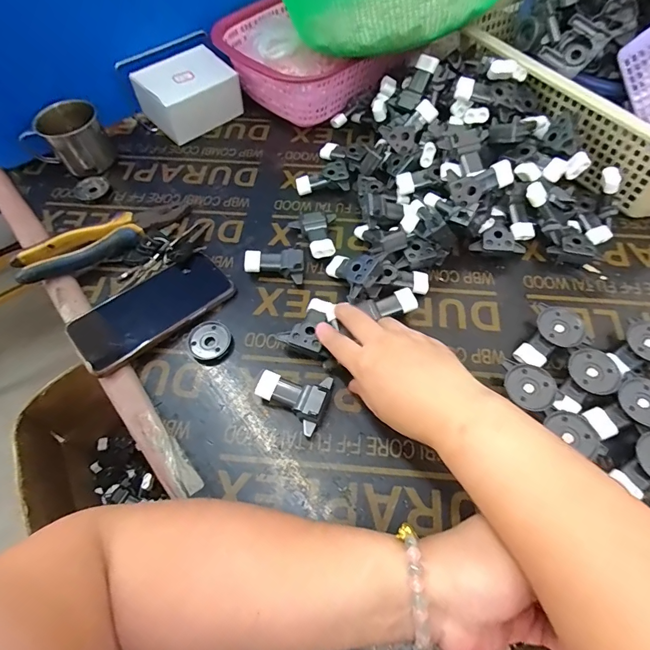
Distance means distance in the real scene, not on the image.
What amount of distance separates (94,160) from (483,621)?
2.173ft

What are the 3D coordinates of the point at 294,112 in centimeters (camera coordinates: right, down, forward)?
(-4.3, -30.4, 56.6)

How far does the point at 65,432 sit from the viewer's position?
2.260 feet

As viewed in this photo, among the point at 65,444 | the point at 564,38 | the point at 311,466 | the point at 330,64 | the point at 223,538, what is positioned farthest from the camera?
the point at 65,444

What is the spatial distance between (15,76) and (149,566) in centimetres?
61.2

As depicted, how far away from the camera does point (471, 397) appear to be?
0.262 metres

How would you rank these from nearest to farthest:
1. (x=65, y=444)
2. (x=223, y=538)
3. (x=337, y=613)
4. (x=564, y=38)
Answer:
(x=337, y=613)
(x=223, y=538)
(x=564, y=38)
(x=65, y=444)

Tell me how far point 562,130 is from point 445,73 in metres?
0.160

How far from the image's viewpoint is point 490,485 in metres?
0.231

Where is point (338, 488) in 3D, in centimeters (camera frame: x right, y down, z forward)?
(1.2, 14.0, 33.8)

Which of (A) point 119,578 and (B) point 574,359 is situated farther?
(B) point 574,359

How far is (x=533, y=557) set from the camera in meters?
0.210

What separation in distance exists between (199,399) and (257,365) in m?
0.064

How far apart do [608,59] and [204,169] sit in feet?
1.660

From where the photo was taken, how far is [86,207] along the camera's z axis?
49.9cm

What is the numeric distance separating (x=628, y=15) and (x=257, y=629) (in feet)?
2.241

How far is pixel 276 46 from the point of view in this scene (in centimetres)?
54.0

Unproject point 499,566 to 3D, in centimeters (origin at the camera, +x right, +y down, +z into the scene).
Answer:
(10.0, 13.8, 22.6)

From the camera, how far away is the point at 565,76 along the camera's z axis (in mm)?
448

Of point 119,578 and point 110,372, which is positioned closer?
point 119,578

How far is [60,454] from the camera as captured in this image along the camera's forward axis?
0.702 metres

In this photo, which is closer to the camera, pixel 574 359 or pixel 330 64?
pixel 574 359

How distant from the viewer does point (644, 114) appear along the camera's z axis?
1.417 ft
